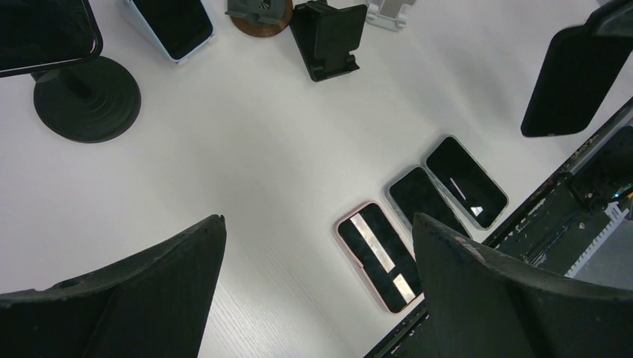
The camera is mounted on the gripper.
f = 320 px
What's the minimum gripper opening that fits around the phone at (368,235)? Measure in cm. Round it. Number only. 7
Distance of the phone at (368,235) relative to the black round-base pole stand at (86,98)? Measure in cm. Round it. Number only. 39
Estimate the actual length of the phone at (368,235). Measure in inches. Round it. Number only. 6
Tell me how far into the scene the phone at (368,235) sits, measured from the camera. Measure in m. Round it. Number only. 0.45
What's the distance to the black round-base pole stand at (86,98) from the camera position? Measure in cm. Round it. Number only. 38
